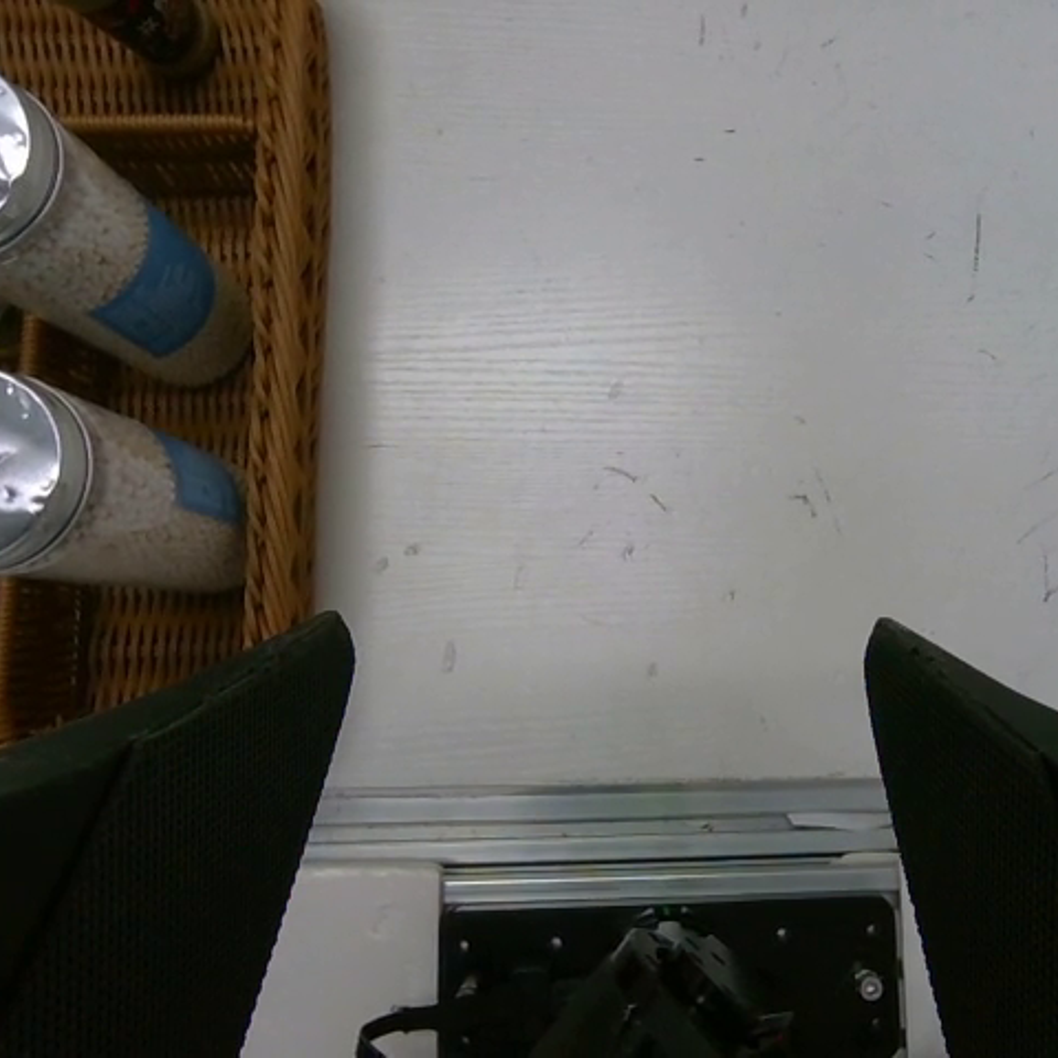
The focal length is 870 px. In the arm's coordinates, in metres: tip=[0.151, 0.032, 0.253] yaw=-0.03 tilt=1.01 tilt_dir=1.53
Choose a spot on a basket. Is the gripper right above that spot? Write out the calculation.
Basket: at (223, 148)
Where the gripper would land: (614, 643)
Offset right in the picture ~ -0.170 m
Offset up in the picture ~ 0.208 m
Picture right, in the arm's axes = (cos(yaw), sin(yaw)) = (cos(-0.03), sin(-0.03)) = (1.000, -0.030)
Picture up, in the arm's axes = (-sin(yaw), cos(yaw)) = (0.030, 1.000)
Move = offset right * picture right + offset up * picture up = -0.170 * (1.000, -0.030) + 0.208 * (0.030, 1.000) = (-0.164, 0.213) m
New position = tip + move = (0.151, 0.032) + (-0.164, 0.213) = (-0.013, 0.245) m
Distance to move = sqrt((-0.164)**2 + 0.213**2) = 0.269 m
Lined up (within 0.02 m)? 0.269 >= 0.02, so no
